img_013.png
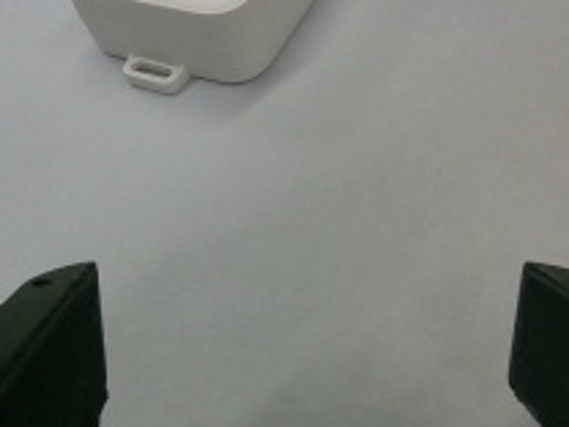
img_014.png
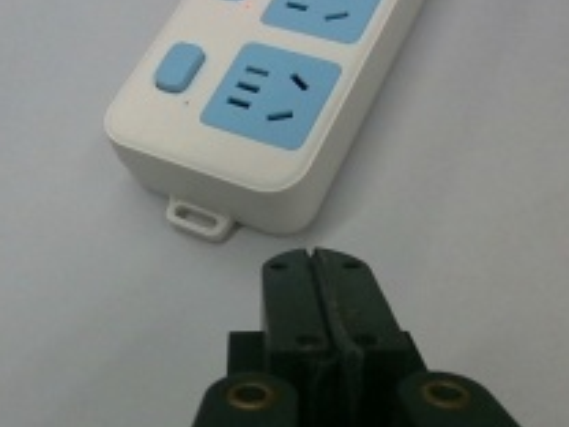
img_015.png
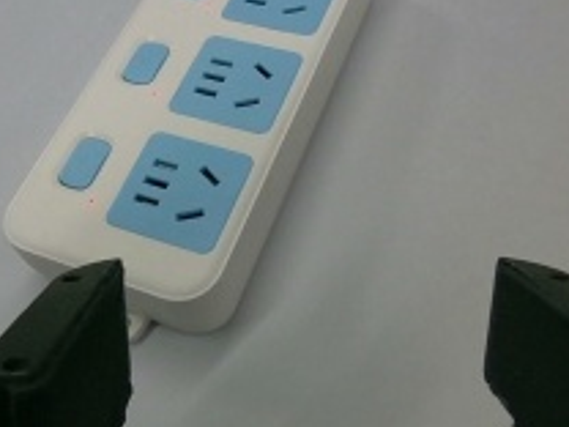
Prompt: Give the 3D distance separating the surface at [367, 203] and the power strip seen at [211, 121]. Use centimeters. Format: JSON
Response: {"value_cm": 5.9}

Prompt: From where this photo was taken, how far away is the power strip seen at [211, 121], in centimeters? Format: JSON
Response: {"value_cm": 18.4}

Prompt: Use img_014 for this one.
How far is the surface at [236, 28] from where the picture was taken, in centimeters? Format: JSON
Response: {"value_cm": 20.0}

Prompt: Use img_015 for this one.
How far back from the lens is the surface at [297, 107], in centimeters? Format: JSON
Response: {"value_cm": 18.5}

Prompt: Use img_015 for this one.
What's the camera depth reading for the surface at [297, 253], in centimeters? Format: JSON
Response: {"value_cm": 19.4}

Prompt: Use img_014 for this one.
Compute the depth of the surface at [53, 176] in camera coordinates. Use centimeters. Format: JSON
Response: {"value_cm": 21.9}

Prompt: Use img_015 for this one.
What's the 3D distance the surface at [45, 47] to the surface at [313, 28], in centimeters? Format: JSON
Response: {"value_cm": 12.2}

